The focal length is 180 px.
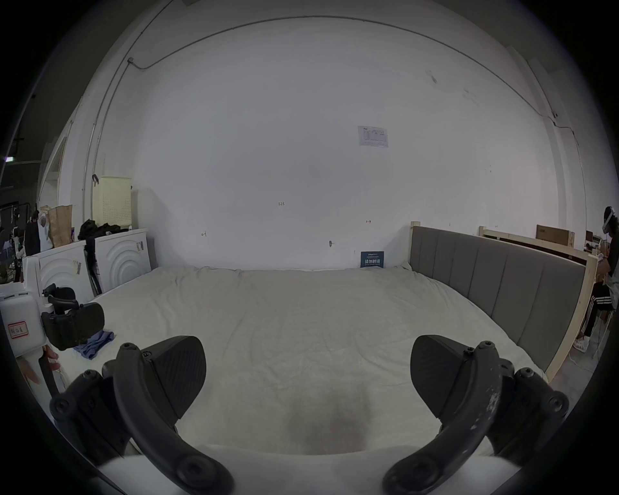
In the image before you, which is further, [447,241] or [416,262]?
[416,262]

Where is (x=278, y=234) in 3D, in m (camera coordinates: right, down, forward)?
(-0.217, -0.093, 1.268)

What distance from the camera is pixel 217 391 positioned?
30.1 centimetres

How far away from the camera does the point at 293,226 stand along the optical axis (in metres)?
1.256

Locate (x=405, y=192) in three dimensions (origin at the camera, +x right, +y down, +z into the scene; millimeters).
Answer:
(706, -410, 1189)

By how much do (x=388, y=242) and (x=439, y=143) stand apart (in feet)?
3.191

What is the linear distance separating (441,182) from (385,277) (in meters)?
0.942

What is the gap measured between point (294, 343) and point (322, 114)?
1.397 m

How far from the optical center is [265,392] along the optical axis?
322mm

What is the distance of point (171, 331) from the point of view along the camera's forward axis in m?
0.476

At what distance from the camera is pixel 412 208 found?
1208mm

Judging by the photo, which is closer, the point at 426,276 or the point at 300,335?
the point at 300,335

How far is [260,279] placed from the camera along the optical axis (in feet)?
3.436

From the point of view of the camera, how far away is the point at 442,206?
1.193 m

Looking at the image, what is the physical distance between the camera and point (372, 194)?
47.35 inches

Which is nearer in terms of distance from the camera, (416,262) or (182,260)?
(416,262)

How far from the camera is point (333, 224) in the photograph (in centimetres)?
124.7

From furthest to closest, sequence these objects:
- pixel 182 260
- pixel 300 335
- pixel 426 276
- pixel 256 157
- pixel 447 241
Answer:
pixel 182 260 > pixel 256 157 > pixel 426 276 > pixel 447 241 > pixel 300 335

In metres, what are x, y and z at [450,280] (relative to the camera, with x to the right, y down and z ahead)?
(0.672, 0.155, 0.698)

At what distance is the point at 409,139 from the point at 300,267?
4.261 feet

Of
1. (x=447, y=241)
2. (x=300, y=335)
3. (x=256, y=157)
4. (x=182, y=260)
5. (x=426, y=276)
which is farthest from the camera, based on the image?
(x=182, y=260)

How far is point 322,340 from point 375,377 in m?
0.204

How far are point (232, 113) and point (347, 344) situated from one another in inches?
64.44
